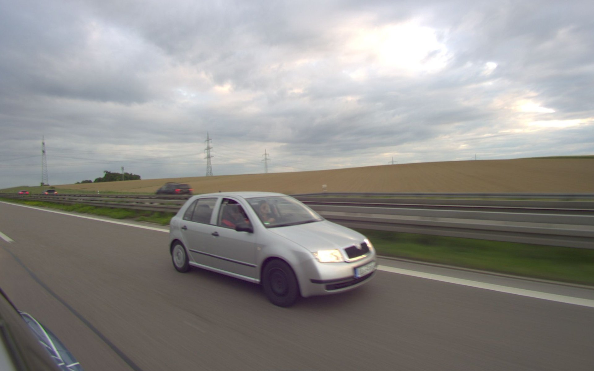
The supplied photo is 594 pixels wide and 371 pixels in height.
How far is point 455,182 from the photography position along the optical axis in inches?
2393

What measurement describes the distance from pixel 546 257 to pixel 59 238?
1255 centimetres

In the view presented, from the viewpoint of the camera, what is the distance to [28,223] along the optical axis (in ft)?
49.2

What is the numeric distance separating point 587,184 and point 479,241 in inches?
2118

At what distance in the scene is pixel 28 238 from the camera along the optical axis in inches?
385

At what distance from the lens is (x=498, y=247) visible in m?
6.25

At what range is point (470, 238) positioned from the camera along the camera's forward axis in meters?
6.66

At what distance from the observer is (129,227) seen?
480 inches

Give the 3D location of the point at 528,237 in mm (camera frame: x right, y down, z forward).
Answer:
(4288, 931, 5605)

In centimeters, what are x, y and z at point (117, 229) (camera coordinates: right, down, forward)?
(-672, 167, 1183)

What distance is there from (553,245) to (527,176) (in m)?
68.3

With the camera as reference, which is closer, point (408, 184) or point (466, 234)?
point (466, 234)

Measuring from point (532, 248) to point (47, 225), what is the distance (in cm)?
1744

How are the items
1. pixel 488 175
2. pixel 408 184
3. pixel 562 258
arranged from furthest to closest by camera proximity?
pixel 488 175 → pixel 408 184 → pixel 562 258

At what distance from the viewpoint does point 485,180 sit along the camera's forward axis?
58.6 m

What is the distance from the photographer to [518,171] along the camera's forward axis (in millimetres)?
73570

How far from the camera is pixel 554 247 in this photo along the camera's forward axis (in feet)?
18.4

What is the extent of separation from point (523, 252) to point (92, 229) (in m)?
13.5

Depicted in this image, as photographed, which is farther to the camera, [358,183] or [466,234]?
[358,183]

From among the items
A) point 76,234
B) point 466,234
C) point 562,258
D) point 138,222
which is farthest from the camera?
point 138,222

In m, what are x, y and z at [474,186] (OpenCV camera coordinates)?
(30.60, 0.29, 51.80)

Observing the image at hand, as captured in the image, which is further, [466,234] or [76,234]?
[76,234]

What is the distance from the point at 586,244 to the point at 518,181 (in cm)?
5989
